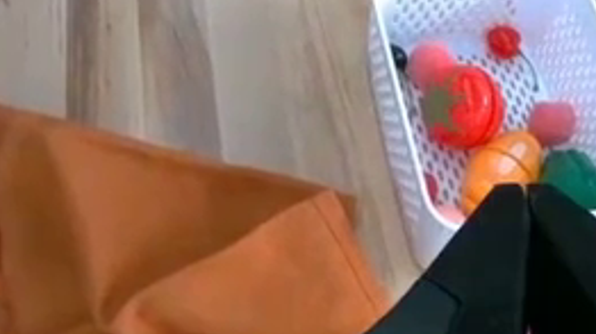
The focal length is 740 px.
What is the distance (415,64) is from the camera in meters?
0.490

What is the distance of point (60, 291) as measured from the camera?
16.25 inches

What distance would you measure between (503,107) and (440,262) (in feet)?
1.308

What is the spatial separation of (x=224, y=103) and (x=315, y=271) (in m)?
0.156

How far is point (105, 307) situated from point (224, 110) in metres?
0.157

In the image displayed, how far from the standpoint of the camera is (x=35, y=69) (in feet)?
1.642

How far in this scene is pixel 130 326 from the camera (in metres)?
0.372

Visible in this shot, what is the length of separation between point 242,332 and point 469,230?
1.002ft

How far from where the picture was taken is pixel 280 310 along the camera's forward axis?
38.2 cm

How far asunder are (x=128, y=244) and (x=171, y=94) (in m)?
0.122

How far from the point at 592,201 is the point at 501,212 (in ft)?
1.211

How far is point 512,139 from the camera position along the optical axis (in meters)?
0.451

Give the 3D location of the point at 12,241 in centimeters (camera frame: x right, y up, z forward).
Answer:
(-14.2, -3.7, 42.9)

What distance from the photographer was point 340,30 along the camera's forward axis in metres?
0.532

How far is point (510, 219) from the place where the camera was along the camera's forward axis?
3.54 inches

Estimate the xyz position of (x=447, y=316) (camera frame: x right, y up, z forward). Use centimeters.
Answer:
(1.3, -1.3, 6.7)

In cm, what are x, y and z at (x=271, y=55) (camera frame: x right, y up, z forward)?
(-1.6, 7.7, 51.7)

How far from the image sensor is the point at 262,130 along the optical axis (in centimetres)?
48.9
